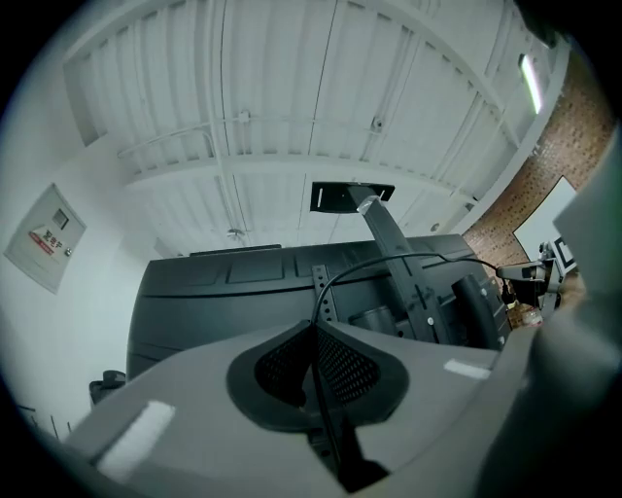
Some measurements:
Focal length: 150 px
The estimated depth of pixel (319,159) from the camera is 125.3 centimetres.
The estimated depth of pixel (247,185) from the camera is 140.4 centimetres.
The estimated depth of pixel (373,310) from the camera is 14.4 centimetres.
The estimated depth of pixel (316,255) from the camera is 35.6 centimetres.
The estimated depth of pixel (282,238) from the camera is 223.7 centimetres.
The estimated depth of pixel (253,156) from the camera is 114.2 centimetres.
